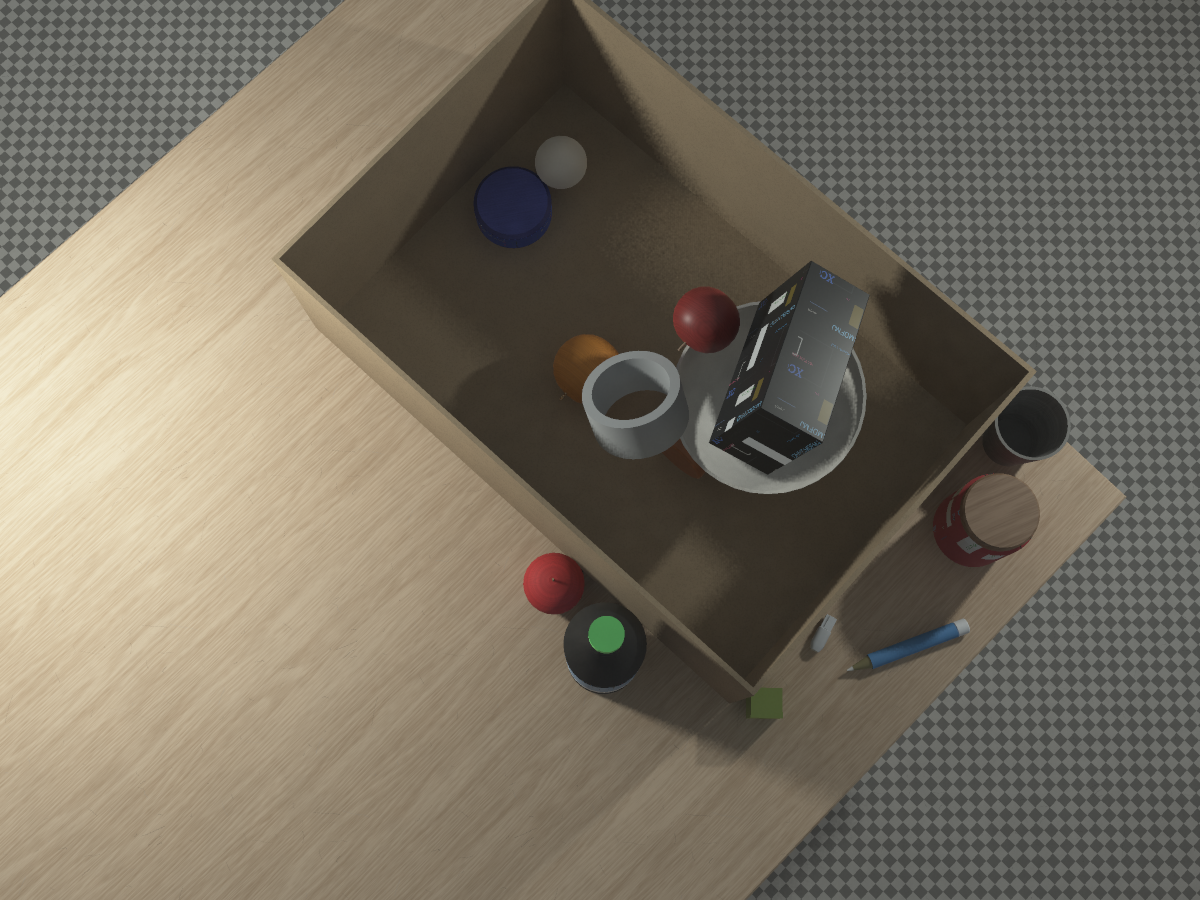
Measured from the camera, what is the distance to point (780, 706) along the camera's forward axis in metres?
1.40

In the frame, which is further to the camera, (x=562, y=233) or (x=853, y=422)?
(x=562, y=233)

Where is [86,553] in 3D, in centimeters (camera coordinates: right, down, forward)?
(-54.1, 10.9, 146.6)

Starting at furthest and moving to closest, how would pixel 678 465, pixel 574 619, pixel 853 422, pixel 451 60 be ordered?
pixel 451 60 > pixel 678 465 > pixel 853 422 > pixel 574 619

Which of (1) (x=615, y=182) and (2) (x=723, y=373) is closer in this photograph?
(2) (x=723, y=373)

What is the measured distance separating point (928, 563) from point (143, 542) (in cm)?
83.0

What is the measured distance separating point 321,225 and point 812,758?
72.5cm

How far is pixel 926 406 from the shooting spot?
4.931 ft

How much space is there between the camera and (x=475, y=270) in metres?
1.53

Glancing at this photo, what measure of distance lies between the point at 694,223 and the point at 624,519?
34.2 centimetres

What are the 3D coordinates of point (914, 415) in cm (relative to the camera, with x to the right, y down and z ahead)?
(33.9, -3.7, 150.1)

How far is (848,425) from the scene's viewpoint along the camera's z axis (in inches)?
53.77

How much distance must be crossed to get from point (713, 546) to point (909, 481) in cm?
22.2

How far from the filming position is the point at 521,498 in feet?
4.42

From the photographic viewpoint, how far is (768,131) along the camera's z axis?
2.29 m

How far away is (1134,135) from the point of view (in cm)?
229.4

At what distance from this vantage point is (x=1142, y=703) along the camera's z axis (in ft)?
6.89
